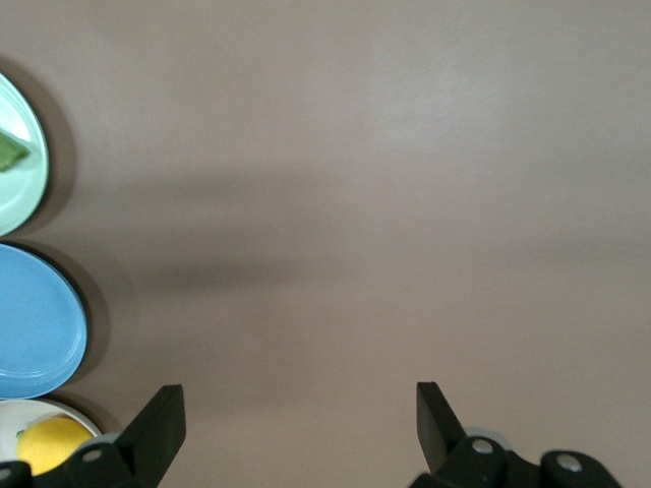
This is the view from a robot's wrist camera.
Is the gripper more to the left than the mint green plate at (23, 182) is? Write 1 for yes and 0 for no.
0
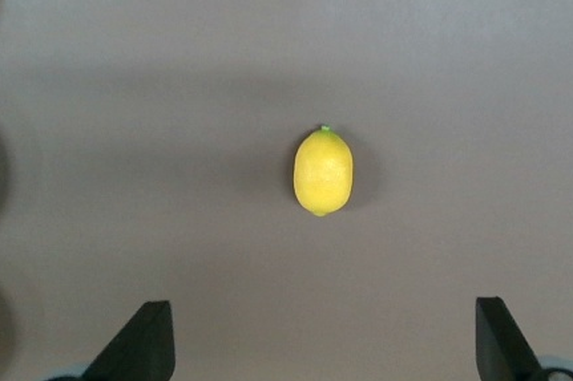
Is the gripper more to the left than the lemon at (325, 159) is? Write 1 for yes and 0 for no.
0
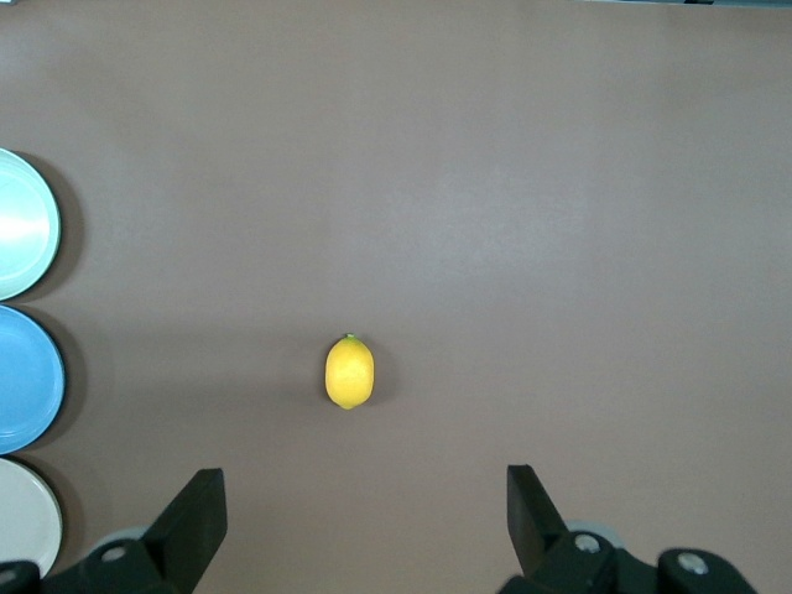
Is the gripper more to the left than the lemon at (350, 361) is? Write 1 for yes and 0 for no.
0
